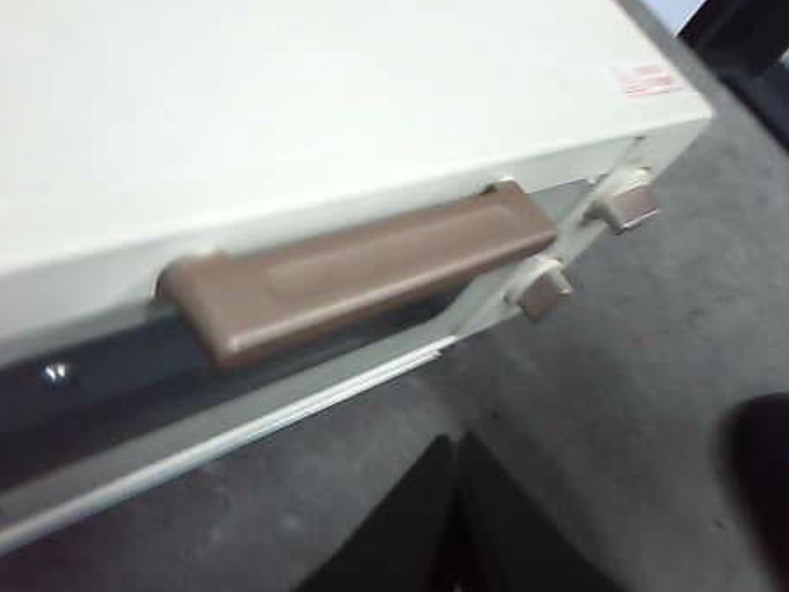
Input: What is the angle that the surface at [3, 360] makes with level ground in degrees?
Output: 85
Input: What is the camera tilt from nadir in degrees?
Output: 46
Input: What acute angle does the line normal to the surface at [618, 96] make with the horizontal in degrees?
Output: 89
